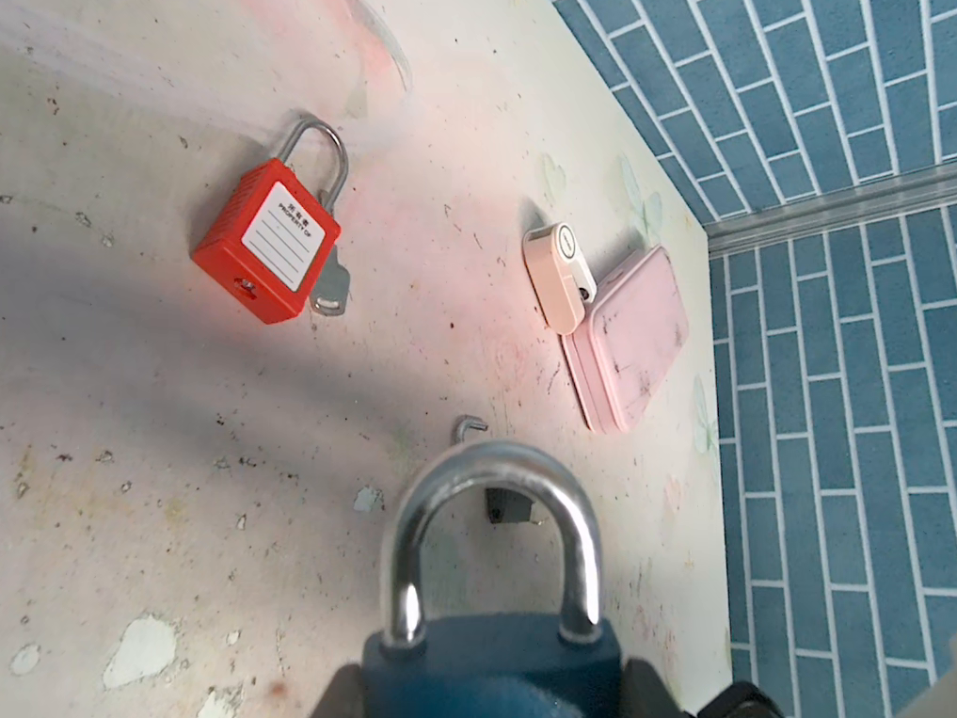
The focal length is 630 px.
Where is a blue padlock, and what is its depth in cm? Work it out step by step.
Location: (489, 697)
Opposite edges: (369, 638), (615, 638)
Size in pixels = 615 - 369 = 246 px
Real size ~ 3.5 cm
Distance = focal length * real size / size in pixels = 630 * 3.5 / 246 = 9.0 cm
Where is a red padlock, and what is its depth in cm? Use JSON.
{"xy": [263, 250], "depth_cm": 23.1}
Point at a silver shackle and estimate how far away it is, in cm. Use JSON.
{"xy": [489, 462], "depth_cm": 8.9}
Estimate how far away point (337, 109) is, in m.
0.30
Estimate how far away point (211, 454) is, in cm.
22.5
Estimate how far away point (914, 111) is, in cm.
65.7
